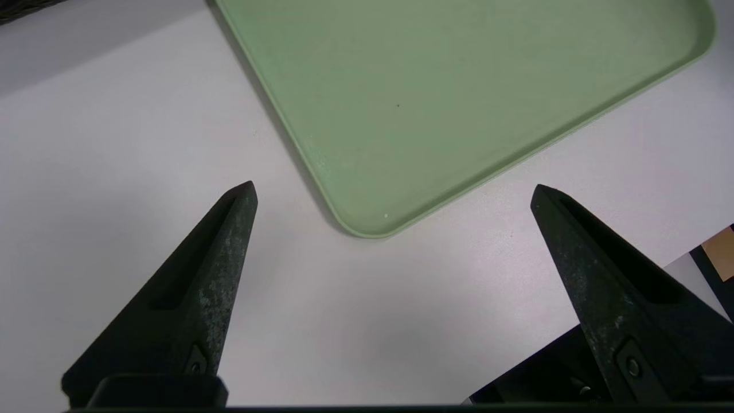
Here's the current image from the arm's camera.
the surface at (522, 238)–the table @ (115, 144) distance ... 33 centimetres
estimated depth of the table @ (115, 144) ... 27 centimetres
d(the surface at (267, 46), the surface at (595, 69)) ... 28 centimetres
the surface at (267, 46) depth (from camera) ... 29 centimetres
